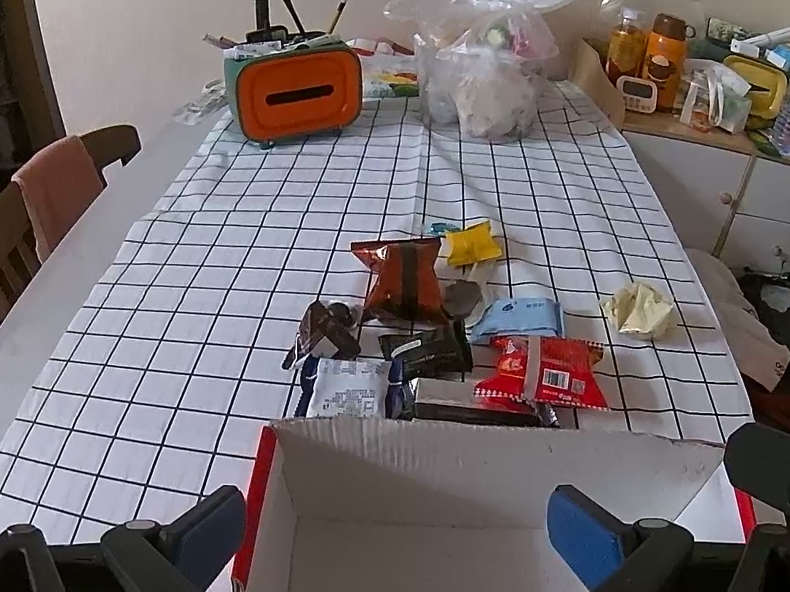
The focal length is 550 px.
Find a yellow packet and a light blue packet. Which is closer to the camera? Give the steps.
Yellow packet: at (474, 244), depth ≈ 56.5 cm
Light blue packet: at (510, 316), depth ≈ 49.9 cm
Comparison: 49.9 < 56.5
Answer: light blue packet
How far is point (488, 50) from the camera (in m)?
0.702
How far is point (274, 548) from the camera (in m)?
0.300
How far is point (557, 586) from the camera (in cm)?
33.8
